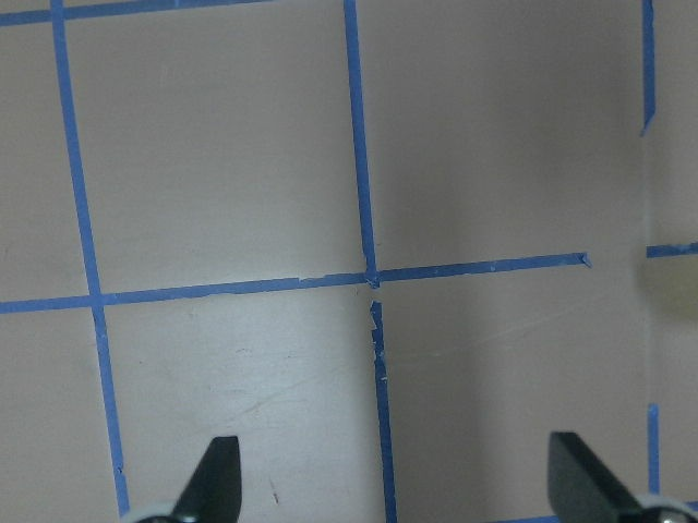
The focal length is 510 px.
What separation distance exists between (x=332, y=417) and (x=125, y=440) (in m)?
0.185

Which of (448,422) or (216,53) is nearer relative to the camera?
(216,53)

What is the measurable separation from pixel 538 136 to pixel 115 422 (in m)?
0.442

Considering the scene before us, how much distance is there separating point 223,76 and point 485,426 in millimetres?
376

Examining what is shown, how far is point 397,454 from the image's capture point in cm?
45.4

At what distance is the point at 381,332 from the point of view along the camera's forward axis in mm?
441

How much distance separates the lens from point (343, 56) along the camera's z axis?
16.30 inches

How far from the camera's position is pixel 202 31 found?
0.411m

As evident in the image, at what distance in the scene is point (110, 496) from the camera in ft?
1.499

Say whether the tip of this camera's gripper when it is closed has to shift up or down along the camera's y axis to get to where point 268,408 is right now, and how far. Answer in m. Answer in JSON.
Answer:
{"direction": "down", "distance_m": 0.071}

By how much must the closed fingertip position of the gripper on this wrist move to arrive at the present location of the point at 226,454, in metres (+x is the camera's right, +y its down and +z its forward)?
(-0.046, -0.007, -0.027)

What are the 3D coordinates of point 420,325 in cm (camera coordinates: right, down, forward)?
(6.0, 5.4, 44.0)

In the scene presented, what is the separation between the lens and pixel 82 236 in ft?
1.410

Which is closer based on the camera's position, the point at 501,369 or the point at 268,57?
the point at 268,57

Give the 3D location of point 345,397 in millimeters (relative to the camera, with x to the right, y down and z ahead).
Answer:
(-6, 118, 447)

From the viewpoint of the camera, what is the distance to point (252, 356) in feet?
1.453

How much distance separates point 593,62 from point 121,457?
0.530 meters

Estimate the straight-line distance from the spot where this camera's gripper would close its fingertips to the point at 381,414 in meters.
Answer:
0.300

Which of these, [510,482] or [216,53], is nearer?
[216,53]

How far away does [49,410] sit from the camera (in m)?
0.447

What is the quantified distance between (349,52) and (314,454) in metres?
0.348

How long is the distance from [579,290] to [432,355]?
0.456 ft

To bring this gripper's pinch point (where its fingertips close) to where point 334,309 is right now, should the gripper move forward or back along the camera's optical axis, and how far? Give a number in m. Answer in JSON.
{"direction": "forward", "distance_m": 0.278}

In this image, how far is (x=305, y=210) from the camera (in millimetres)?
429

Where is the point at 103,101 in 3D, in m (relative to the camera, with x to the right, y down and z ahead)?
(-0.205, -0.134, 0.417)
